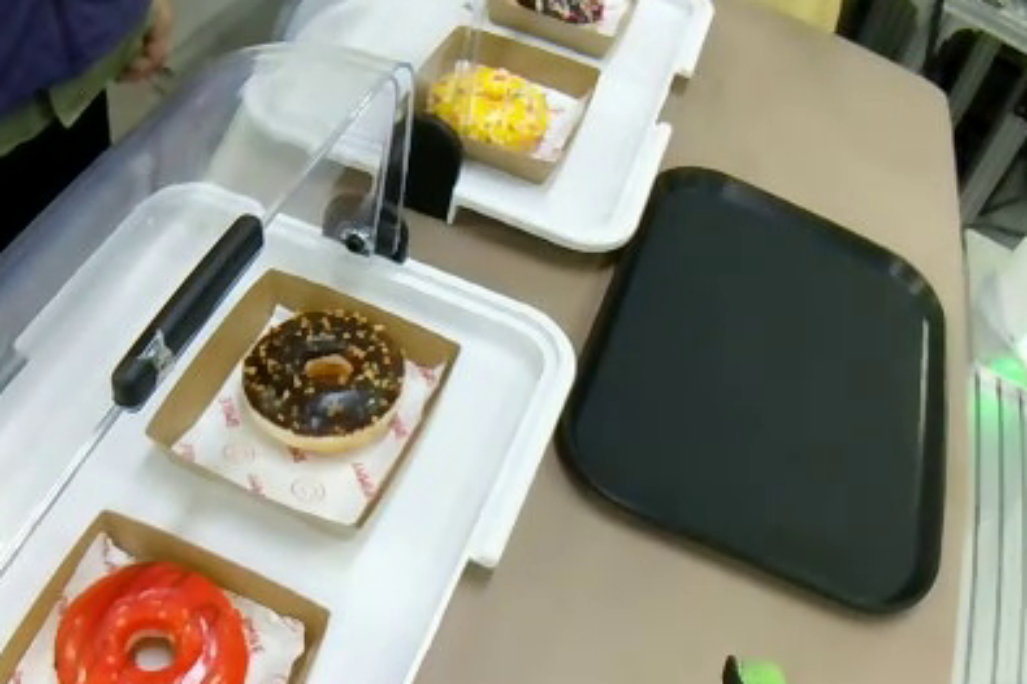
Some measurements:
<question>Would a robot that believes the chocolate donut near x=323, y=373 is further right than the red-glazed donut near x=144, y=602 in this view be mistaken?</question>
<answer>No</answer>
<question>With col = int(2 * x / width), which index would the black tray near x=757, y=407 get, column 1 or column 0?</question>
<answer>Column 1</answer>
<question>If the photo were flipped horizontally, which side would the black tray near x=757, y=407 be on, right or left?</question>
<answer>Left</answer>
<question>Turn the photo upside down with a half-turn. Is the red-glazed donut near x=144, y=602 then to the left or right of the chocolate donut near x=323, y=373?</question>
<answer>Right</answer>
